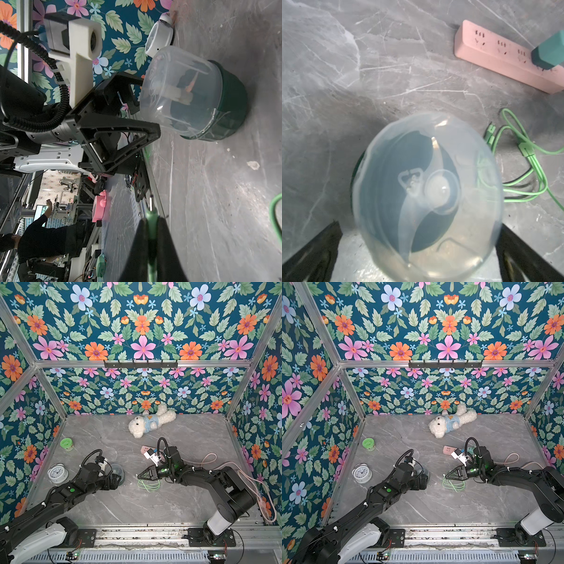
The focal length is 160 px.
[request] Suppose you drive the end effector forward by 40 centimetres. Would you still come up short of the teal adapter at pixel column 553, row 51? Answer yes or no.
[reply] No.
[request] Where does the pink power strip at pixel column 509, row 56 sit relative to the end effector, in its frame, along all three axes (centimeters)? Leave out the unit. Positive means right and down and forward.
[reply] (14.6, -8.8, 22.4)
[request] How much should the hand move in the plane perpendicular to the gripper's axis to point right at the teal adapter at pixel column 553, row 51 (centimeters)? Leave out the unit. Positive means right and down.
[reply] (20.9, -9.5)
